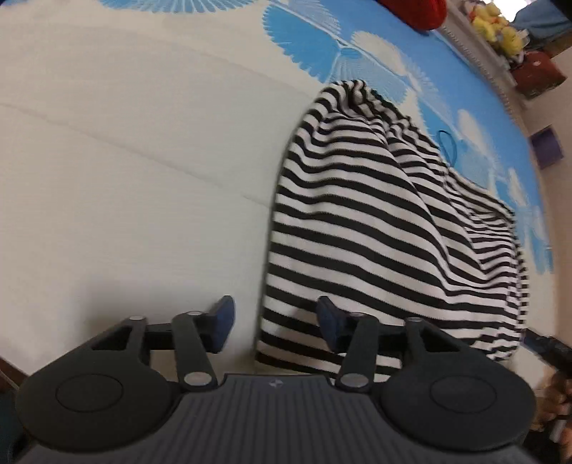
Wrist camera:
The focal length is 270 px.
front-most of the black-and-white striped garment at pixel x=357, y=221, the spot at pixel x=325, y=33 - the black-and-white striped garment at pixel x=357, y=221
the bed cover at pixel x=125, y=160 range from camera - 18.2 cm
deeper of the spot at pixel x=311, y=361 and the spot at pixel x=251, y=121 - the spot at pixel x=251, y=121
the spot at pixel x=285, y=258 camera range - 19.9 cm
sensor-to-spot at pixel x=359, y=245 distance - 19.0 cm
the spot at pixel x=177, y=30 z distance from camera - 23.2 cm
